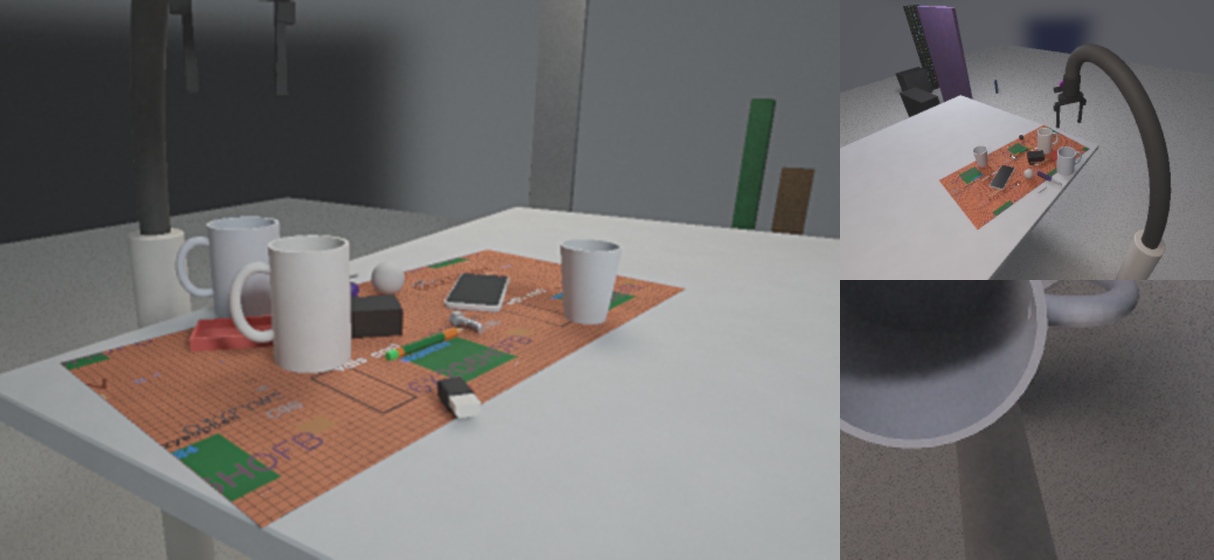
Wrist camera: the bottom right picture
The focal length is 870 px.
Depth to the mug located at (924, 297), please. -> 348 mm
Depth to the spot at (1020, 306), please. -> 292 mm
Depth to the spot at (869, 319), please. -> 350 mm
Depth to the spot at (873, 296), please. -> 346 mm
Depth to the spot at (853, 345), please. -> 315 mm
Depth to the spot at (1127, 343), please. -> 1211 mm
